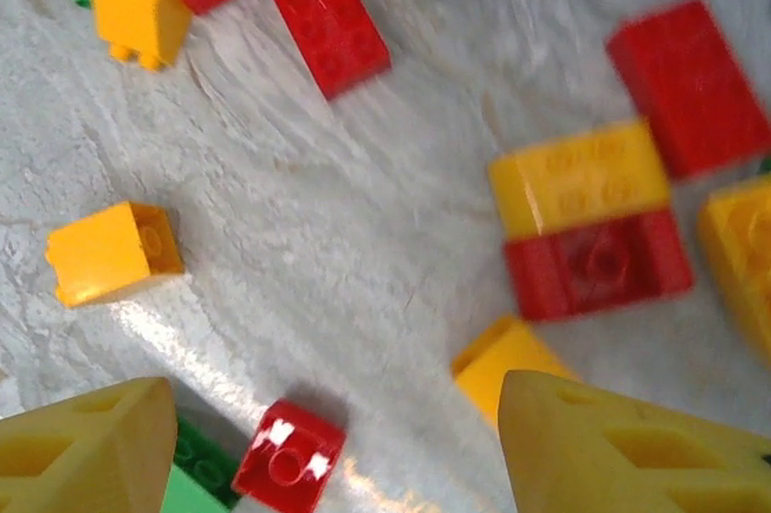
**For someone opposite the camera, to bring the small orange-yellow plastic cube brick seen at (118, 250) closer to the studded yellow brick seen at (590, 178), should I say move it to your left or right?**
left

**To slide the small orange-yellow plastic cube brick seen at (118, 250) to the nearest side edge of the photo, which way should it move, left or right?**
left

